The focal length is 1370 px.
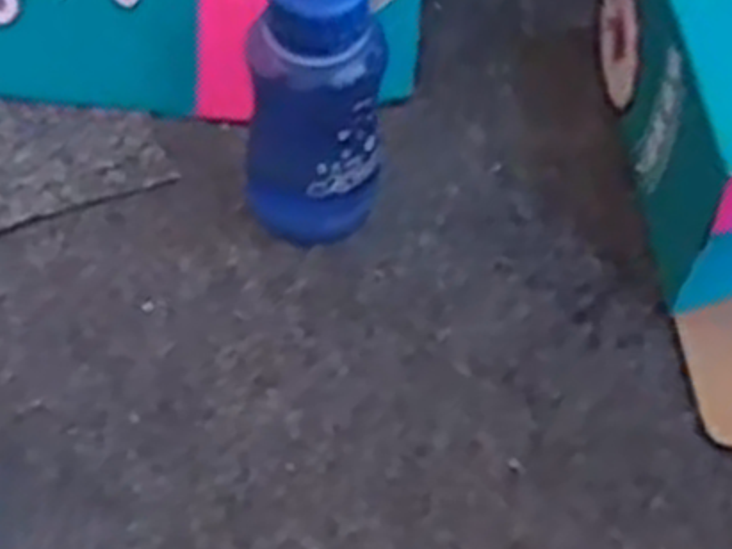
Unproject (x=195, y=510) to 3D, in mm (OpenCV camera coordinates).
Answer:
(-100, 138, 798)

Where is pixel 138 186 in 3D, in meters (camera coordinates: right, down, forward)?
(-0.153, -0.059, 0.922)

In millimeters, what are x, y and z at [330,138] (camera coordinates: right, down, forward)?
(-21, -81, 823)

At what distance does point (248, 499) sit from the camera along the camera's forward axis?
0.802 metres

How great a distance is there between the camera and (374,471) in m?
0.815

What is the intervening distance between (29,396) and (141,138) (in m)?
0.208

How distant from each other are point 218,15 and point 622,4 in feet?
0.905

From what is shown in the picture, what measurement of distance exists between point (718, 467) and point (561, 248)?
18.2 cm

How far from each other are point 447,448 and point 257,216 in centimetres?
20.7

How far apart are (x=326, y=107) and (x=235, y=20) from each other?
0.152 metres

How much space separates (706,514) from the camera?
797mm

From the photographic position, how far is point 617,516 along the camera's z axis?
799mm

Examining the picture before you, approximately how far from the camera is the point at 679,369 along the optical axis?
86.0 centimetres

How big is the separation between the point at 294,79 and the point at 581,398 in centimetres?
26.5

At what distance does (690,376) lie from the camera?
0.863 meters

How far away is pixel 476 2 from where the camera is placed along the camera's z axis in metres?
1.043

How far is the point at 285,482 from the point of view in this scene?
2.646 feet

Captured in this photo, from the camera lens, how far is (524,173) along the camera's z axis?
37.39 inches
